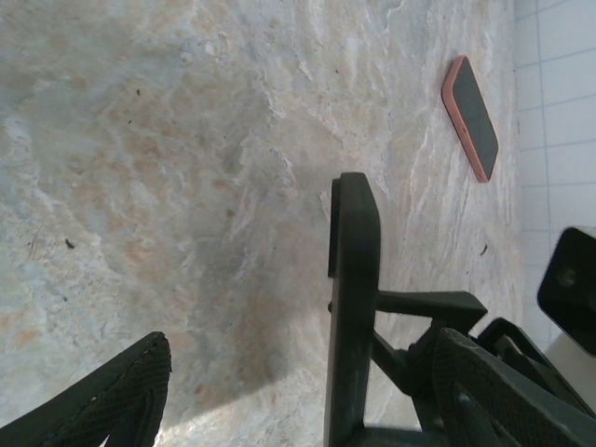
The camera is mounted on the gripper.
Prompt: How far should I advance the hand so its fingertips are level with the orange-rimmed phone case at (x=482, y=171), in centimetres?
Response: ~35.9 centimetres

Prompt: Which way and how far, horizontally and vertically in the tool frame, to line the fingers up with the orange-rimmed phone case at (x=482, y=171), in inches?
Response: right 8.9 inches, then down 2.9 inches

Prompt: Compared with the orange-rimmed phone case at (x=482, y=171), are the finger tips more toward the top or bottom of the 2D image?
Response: bottom

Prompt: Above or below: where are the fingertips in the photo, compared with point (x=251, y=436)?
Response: above

